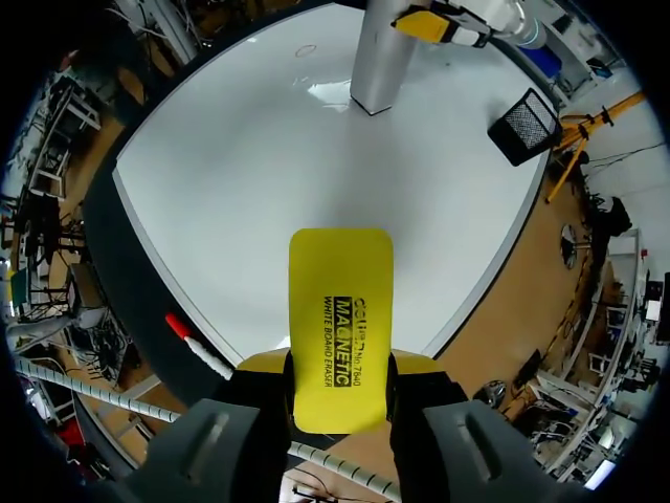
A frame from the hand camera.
Question: How far does pixel column 336, row 431 lie from the point of view of this shot? Measure in m. Number only.
Answer: 0.082

Question: How far does pixel column 177, row 117 lie from the point of view of this shot? Measure in m. Number only.
Answer: 0.226

Question: How far does pixel column 226, row 241 lie from the point of view of this shot? Measure in m. Number only.
Answer: 0.222

Question: How far does pixel column 238, row 283 lie from the point of view of this shot? Measure in m. Number only.
Answer: 0.221

Question: How far does pixel column 287, row 230 lie from the point of view of this shot? Measure in m. Number only.
Answer: 0.226

Question: How far does pixel column 427, row 140 lie from the point of view of this shot? Measure in m. Number only.
Answer: 0.237

Question: Is pixel column 450, row 260 nearer than 0.6 m to the camera or not? (yes/no)
Answer: Yes

